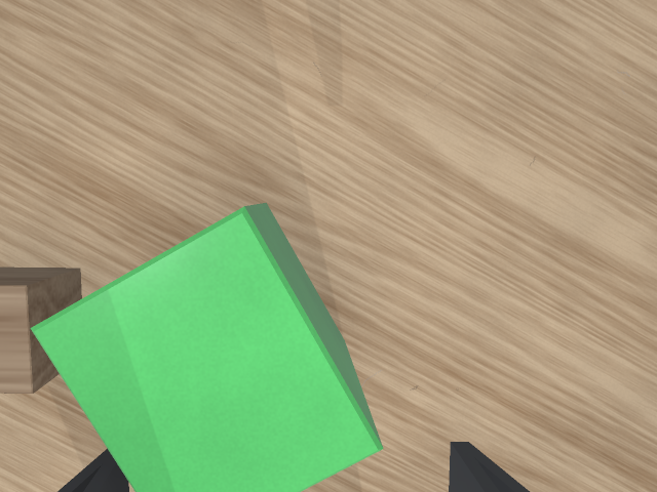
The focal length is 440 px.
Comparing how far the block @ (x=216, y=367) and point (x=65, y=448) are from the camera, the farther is point (x=65, y=448).
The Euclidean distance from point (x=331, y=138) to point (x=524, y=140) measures 66 millimeters.
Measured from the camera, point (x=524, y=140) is 157 millimeters away.
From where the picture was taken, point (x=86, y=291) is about 150 millimeters away.
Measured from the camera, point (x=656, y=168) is 162 millimeters away.
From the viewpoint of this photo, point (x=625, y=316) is 167 millimeters away.
